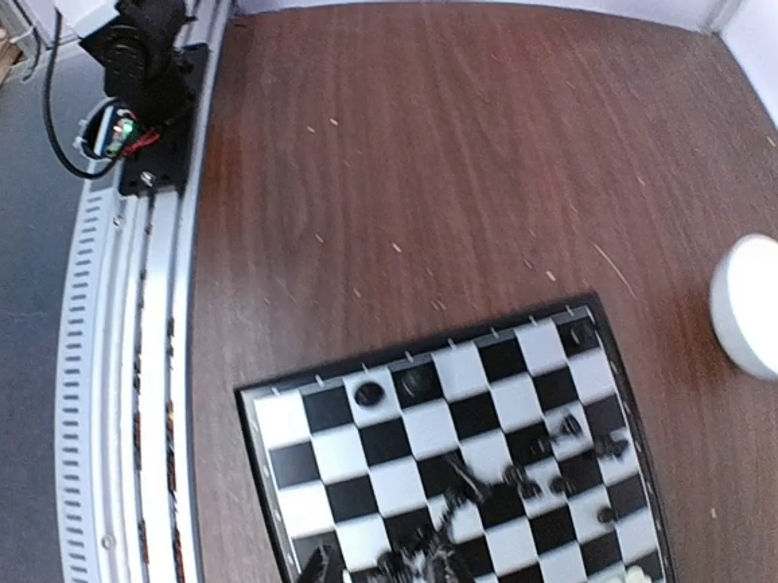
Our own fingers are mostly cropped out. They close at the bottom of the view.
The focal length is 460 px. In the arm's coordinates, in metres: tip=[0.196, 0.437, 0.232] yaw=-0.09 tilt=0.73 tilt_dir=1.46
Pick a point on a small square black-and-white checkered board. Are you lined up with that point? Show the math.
Small square black-and-white checkered board: at (351, 474)
Where the gripper would land if lowered straight down: (378, 500)
Gap right in the image ≈ -0.018 m
Gap up in the image ≈ 0.017 m
Image right, in the arm's axes = (cos(yaw), sin(yaw)) = (cos(-0.09), sin(-0.09)) = (0.996, -0.090)
Image up, in the arm's axes = (-sin(yaw), cos(yaw)) = (0.090, 0.996)
Move = gap right · image right + gap up · image up = -0.018 · (0.996, -0.090) + 0.017 · (0.090, 0.996) = (-0.016, 0.019) m
New position = tip + move = (0.196, 0.437) + (-0.016, 0.019) = (0.180, 0.456) m
Distance to move = √((-0.016)² + 0.019²) = 0.025 m
Lined up (within 0.02 m)? 0.025 ≥ 0.02, so no
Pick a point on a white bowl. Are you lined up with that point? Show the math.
White bowl: at (755, 295)
Where the gripper would land if lowered straight down: (378, 500)
Gap right in the image ≈ 0.305 m
Gap up in the image ≈ 0.127 m
Image right, in the arm's axes = (cos(yaw), sin(yaw)) = (cos(-0.09), sin(-0.09)) = (0.996, -0.090)
Image up, in the arm's axes = (-sin(yaw), cos(yaw)) = (0.090, 0.996)
Move = gap right · image right + gap up · image up = 0.305 · (0.996, -0.090) + 0.127 · (0.090, 0.996) = (0.315, 0.099) m
New position = tip + move = (0.196, 0.437) + (0.315, 0.099) = (0.511, 0.536) m
Distance to move = √(0.315² + 0.099²) = 0.330 m
Lined up (within 0.02 m)? 0.330 ≥ 0.02, so no
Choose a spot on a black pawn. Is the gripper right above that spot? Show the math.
Black pawn: at (369, 393)
Where the gripper would land if lowered straight down: (378, 500)
Gap right in the image ≈ -0.005 m
Gap up in the image ≈ 0.072 m
Image right, in the arm's axes = (cos(yaw), sin(yaw)) = (cos(-0.09), sin(-0.09)) = (0.996, -0.090)
Image up, in the arm's axes = (-sin(yaw), cos(yaw)) = (0.090, 0.996)
Move = gap right · image right + gap up · image up = -0.005 · (0.996, -0.090) + 0.072 · (0.090, 0.996) = (0.001, 0.072) m
New position = tip + move = (0.196, 0.437) + (0.001, 0.072) = (0.197, 0.509) m
Distance to move = √(0.001² + 0.072²) = 0.072 m
Lined up (within 0.02 m)? 0.072 ≥ 0.02, so no
